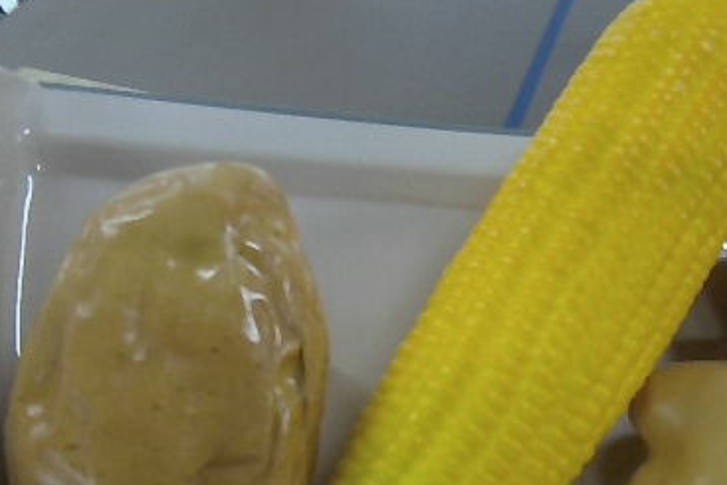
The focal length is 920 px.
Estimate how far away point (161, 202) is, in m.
0.16
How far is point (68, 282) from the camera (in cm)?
15.6
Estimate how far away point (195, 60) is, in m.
0.62
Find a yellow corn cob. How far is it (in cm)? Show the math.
Position in the image: (559, 305)
Edges: (440, 280), (626, 400)
Apparent size = √((626 − 440)² + (400 − 280)²) = 221 px
Actual size ≈ 4.4 cm
Distance from the camera = focal length × actual size ÷ apparent size = 920 × 4.4 ÷ 221 = 18.3 cm
